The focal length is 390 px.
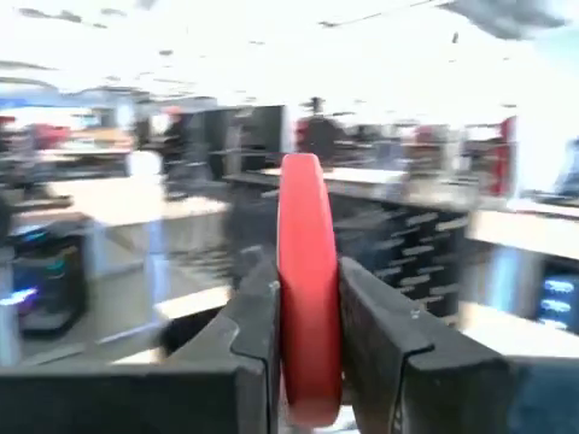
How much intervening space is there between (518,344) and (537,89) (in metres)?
3.660

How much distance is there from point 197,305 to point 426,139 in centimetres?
276.6

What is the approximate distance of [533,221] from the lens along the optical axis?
2648 millimetres

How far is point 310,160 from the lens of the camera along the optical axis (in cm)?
13.0

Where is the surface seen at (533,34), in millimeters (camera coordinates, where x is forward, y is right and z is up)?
(3820, 2300, 1727)

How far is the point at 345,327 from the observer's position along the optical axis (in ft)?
0.297

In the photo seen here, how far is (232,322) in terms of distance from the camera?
7.0cm

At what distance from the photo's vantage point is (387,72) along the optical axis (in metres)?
4.071

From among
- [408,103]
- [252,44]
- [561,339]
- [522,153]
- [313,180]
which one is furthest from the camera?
[252,44]

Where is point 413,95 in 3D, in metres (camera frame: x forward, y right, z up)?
(3.910, 1.202, 1.187)

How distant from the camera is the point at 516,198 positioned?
2951 mm

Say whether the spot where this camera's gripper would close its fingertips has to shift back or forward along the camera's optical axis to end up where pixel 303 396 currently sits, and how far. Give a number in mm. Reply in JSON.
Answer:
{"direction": "back", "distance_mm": 23}

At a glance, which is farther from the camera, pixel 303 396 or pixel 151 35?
pixel 151 35

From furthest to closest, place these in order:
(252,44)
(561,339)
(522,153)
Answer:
1. (252,44)
2. (522,153)
3. (561,339)

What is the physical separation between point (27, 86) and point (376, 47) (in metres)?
3.747

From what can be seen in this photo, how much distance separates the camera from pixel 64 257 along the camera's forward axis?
2412mm

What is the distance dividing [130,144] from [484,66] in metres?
3.777

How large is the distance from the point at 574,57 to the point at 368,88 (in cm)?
186.1

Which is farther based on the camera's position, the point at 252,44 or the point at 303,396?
the point at 252,44

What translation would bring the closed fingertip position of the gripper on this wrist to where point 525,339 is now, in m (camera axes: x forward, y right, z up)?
(0.887, 0.575, -0.283)

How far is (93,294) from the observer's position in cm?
287.2

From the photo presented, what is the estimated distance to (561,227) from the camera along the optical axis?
2574 mm

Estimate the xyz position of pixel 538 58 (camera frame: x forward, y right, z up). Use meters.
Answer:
(3.826, 2.346, 1.499)

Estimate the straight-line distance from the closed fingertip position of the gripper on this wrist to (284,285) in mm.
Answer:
16

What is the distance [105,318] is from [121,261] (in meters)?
0.967

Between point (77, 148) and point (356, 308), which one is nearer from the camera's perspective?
point (356, 308)

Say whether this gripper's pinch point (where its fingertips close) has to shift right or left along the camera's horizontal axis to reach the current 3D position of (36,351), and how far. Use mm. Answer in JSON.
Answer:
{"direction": "left", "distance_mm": 1450}
